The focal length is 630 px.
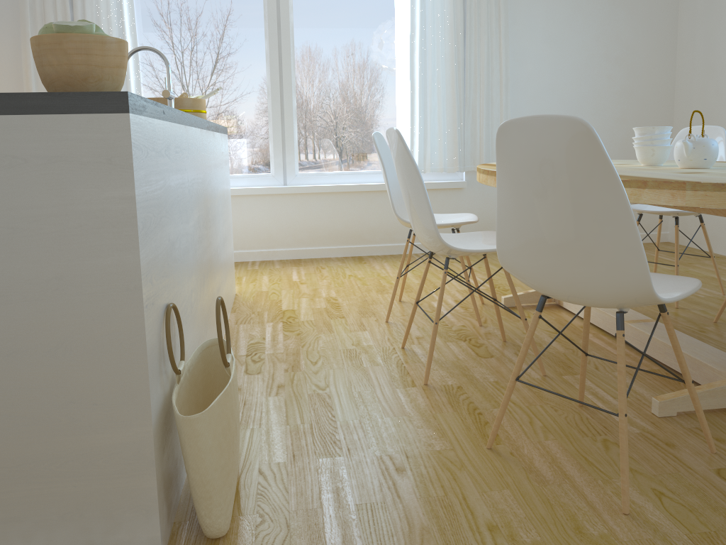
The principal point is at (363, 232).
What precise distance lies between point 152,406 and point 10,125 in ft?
1.96

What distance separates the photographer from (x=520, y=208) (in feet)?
5.05

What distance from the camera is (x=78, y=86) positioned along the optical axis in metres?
1.37

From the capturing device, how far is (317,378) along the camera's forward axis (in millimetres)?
2290

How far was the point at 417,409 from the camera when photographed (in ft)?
6.59

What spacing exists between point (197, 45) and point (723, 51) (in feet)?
12.2

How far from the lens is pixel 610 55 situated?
4.82 m

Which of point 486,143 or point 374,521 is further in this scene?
point 486,143

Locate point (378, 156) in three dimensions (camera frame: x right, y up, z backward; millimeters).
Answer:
(75, 357, -2934)

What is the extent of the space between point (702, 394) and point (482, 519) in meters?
0.93

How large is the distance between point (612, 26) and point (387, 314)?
3.21 metres

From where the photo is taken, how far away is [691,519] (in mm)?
1397

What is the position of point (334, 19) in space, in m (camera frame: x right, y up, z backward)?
(-0.21, 1.56, -4.59)

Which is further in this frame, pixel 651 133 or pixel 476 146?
pixel 476 146

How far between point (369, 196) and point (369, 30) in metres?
1.22

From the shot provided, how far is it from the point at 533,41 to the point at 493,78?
1.43 feet

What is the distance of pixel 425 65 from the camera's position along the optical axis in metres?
4.60

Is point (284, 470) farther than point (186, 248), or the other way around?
point (186, 248)

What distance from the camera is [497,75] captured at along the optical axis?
15.3 ft

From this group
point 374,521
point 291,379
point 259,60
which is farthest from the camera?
point 259,60

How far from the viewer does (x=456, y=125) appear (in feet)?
15.1

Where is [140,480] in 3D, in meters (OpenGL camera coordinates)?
(-0.45, -0.50, -1.26)

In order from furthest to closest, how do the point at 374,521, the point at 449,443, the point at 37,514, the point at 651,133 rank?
1. the point at 651,133
2. the point at 449,443
3. the point at 374,521
4. the point at 37,514
